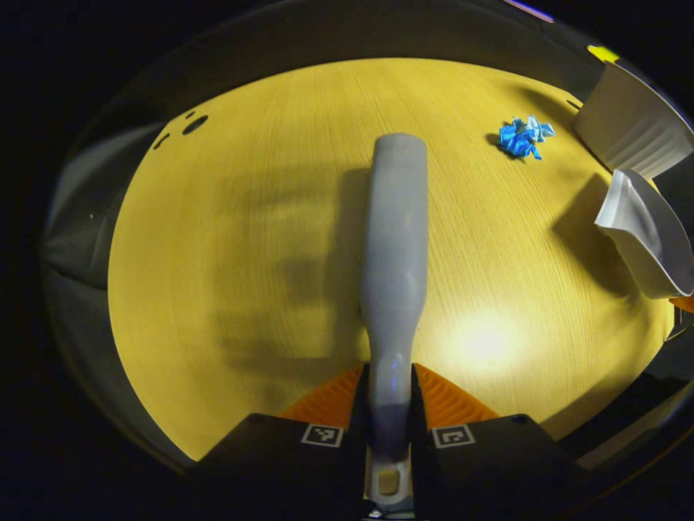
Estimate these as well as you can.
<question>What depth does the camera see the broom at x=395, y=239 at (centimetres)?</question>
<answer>11.1 cm</answer>
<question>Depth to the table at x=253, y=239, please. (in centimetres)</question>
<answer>18.3 cm</answer>
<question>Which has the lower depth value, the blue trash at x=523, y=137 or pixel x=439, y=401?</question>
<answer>pixel x=439, y=401</answer>
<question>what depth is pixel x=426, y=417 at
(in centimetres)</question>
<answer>7.2 cm</answer>
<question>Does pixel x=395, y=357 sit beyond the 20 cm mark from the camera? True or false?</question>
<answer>false</answer>
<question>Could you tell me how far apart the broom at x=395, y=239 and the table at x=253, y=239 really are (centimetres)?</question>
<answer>12.6 cm</answer>
